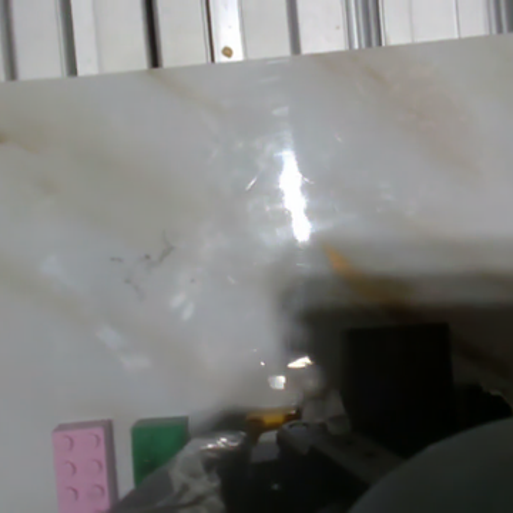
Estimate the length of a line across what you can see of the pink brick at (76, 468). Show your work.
Physical size ≈ 1.7 cm
Edge pixels: (56, 470), (113, 465)
Apparent size = sqrt((113 - 56)^2 + (470 - 465)^2) = 57 px
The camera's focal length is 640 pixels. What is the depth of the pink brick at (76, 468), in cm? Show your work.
Distance from the camera = focal length * physical size / apparent size = 640 * 1.7 / 57 = 19.1 cm
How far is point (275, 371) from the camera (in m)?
0.206
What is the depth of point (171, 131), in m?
0.206
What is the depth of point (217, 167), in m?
0.207
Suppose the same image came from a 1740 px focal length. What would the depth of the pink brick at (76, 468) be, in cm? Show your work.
Distance from the camera = focal length * physical size / apparent size = 1740 * 1.7 / 57 = 51.9 cm
